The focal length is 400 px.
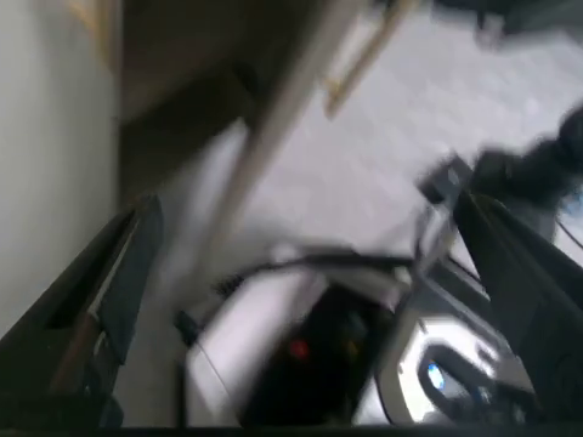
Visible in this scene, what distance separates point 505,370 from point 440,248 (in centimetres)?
17.1

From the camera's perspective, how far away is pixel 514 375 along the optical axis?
0.486 metres

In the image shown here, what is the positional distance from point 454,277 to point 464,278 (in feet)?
0.040

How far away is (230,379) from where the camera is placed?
0.517 meters

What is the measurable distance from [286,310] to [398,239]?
622 millimetres

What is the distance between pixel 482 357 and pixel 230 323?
34.0 cm

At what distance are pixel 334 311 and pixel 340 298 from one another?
1.05 inches

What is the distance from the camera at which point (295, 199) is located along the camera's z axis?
3.283 ft

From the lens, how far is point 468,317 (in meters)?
0.537

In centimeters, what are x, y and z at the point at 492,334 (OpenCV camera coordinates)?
(26.6, 15.4, 52.4)

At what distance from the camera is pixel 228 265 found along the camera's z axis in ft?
2.781

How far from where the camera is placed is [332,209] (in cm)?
104.9

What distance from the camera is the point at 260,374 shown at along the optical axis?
53.9 centimetres

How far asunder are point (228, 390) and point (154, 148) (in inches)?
16.23

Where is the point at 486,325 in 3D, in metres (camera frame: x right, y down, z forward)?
(0.259, 0.143, 0.527)

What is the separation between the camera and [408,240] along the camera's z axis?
1.146 m

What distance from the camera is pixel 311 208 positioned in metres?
1.014

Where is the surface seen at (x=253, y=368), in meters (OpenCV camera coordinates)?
(-0.053, 0.206, 0.538)
